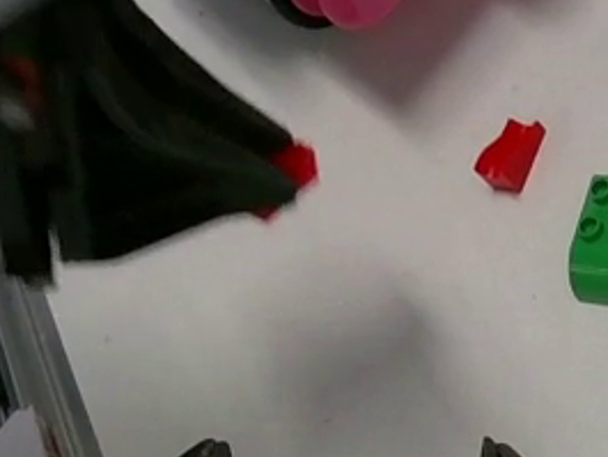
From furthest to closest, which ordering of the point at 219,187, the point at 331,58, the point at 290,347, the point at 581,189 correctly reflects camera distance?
the point at 331,58, the point at 290,347, the point at 581,189, the point at 219,187

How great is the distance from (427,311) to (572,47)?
139 millimetres

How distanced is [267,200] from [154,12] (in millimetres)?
403

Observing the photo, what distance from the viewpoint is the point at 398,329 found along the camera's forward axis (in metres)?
0.417

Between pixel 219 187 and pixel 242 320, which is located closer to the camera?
pixel 219 187

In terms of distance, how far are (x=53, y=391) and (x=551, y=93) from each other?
361mm

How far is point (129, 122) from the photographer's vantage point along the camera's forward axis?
0.263m

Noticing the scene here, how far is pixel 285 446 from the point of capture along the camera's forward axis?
16.99 inches

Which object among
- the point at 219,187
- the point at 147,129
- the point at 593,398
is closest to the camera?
the point at 147,129

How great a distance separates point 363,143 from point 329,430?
0.513 feet

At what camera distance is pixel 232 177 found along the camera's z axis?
0.313 meters

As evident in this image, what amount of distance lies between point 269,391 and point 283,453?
0.037 m

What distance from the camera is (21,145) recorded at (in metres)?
0.256

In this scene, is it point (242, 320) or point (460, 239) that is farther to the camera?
point (242, 320)

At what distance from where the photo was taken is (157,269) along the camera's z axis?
0.561 meters

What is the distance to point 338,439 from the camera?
0.412 m

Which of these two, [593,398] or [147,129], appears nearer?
[147,129]

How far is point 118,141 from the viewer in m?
0.284

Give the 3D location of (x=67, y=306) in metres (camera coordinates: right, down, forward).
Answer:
(-0.155, 0.053, 0.611)

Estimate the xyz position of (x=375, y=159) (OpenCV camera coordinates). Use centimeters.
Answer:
(3.8, -3.5, 47.5)

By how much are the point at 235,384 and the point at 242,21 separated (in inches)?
10.02

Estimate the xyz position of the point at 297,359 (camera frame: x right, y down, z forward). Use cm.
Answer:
(-0.3, 6.6, 45.2)

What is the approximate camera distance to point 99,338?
22.54 inches
